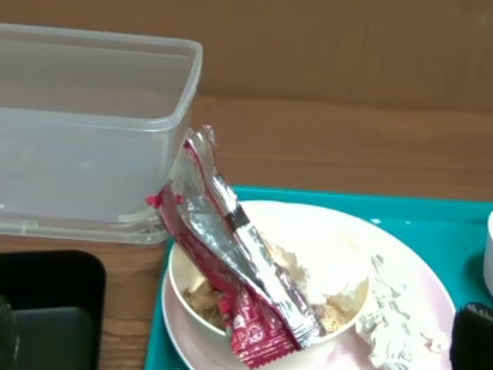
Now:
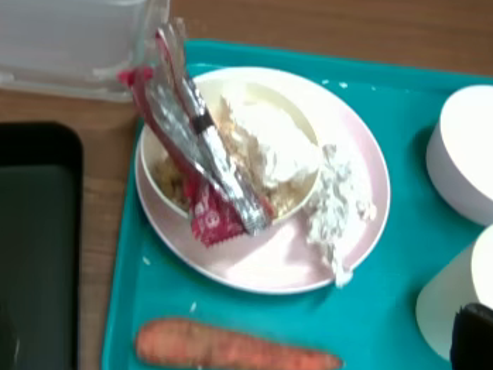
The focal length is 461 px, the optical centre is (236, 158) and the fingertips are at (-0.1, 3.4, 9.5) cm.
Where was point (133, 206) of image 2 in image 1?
[159, 345]
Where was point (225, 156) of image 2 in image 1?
[264, 255]
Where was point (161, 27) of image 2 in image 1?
[189, 137]
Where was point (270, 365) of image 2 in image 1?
out of view
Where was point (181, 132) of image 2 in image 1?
[213, 242]
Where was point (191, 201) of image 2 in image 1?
[228, 316]
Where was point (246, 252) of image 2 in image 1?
out of view
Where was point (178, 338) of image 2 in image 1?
out of view
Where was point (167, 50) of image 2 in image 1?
[195, 154]
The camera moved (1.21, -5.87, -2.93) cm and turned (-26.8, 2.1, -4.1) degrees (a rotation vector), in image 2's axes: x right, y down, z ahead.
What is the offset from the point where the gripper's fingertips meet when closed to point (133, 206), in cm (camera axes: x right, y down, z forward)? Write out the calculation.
In image 1: (159, 345)
Lens distortion: small
Without the rotation = (159, 345) rotated by (26.8, -2.1, 4.1) degrees = (142, 114)
Shift in y = 114 - 206 = -92 px
Pixels from centre = 114 - 158 = -44 px
Depth = (focal length * move down - pixels from centre * move ahead) / shift = (461 * (-5.87) - (-44) * (-2.93)) / (-92) = (-2706.07 - 128.92) / (-92) = -2834.99 / (-92) = 30.8 cm
Right of the camera = (x - centre x) * depth / focal length = (133 - 236) * 30.8 / 461 = -6.9 cm
Down from the camera = (y - centre y) * depth / focal length = (206 - 158) * 30.8 / 461 = 3.2 cm
Offset = (right, down, depth) - fingertips = (-6.9, 3.2, 30.8) - (-0.1, 3.4, 9.5) = (-6.8, -0.2, 21.3) cm
Is that point where the fingertips would close? no
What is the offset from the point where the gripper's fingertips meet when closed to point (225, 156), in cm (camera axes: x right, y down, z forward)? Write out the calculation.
In image 1: (264, 255)
Lens distortion: small
Without the rotation = (264, 255) rotated by (26.8, -2.1, 4.1) degrees = (248, 37)
Shift in y = 37 - 156 = -119 px
Pixels from centre = 37 - 158 = -121 px
Depth = (focal length * move down - pixels from centre * move ahead) / shift = (461 * (-5.87) - (-121) * (-2.93)) / (-119) = (-2706.07 - 354.53) / (-119) = -3060.6 / (-119) = 25.7 cm
Right of the camera = (x - centre x) * depth / focal length = (225 - 236) * 25.7 / 461 = -0.6 cm
Down from the camera = (y - centre y) * depth / focal length = (156 - 158) * 25.7 / 461 = -0.1 cm
Offset = (right, down, depth) - fingertips = (-0.6, -0.1, 25.7) - (-0.1, 3.4, 9.5) = (-0.5, -3.5, 16.2) cm
Is that point where the fingertips would close? no
